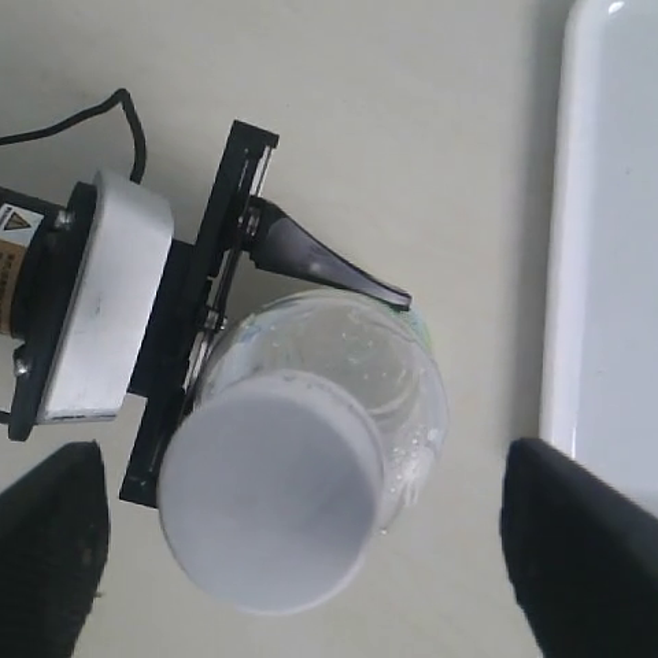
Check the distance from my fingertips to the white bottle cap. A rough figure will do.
1cm
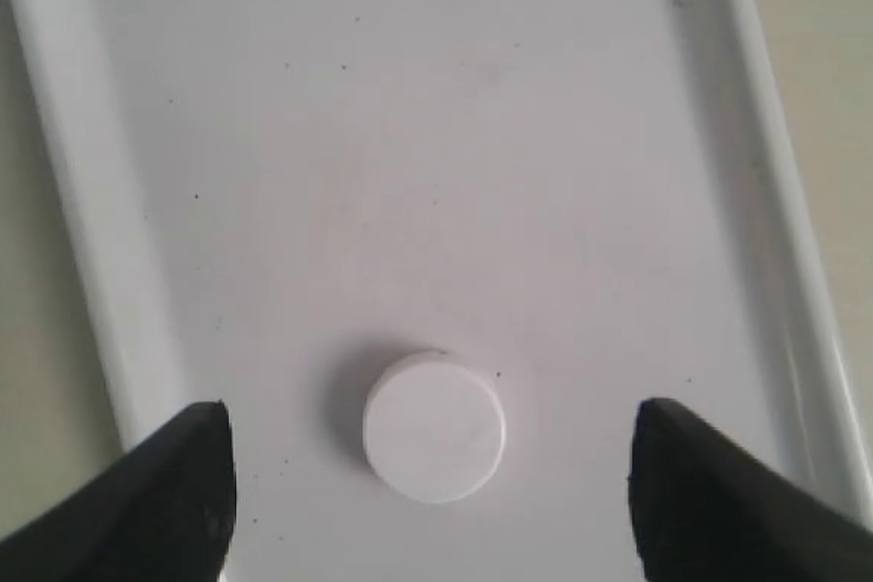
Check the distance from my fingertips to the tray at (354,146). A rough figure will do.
12cm
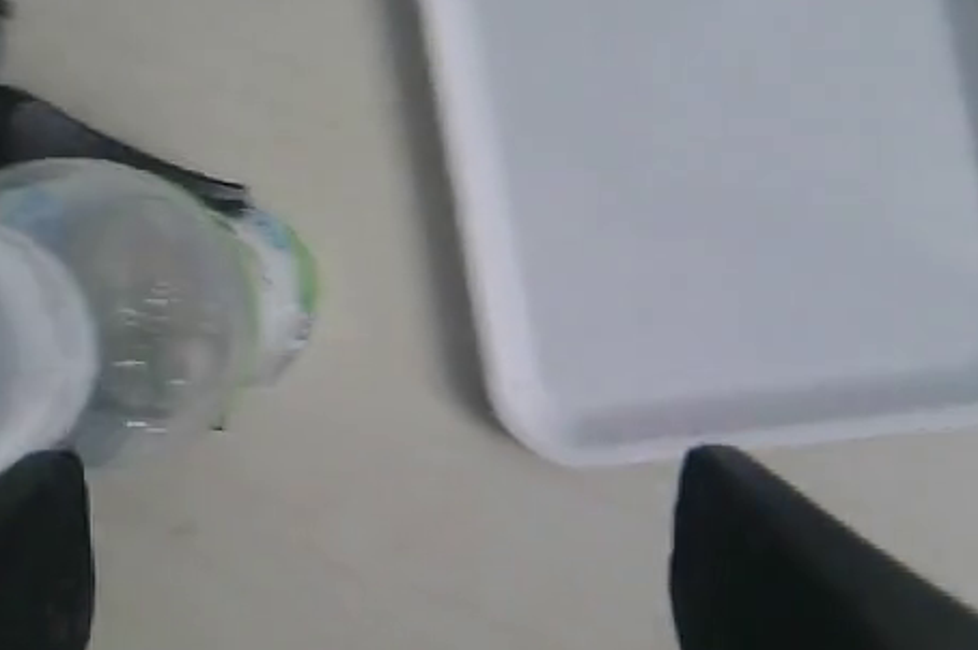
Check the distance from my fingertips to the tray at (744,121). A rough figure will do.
29cm
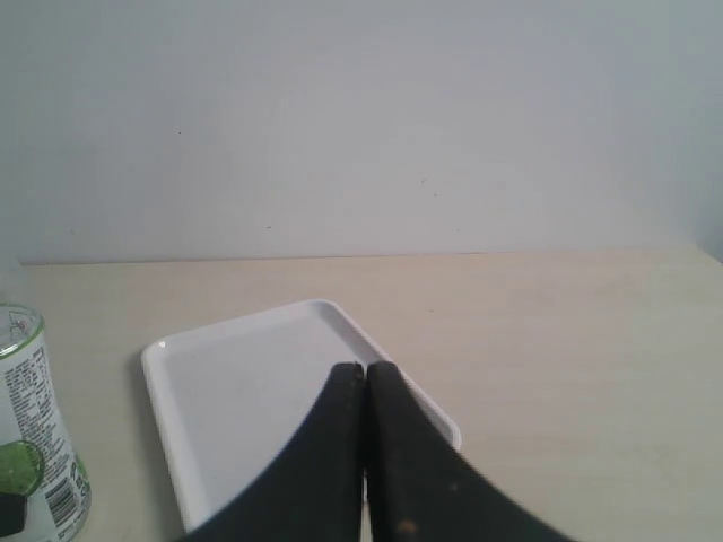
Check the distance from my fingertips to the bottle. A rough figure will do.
27cm
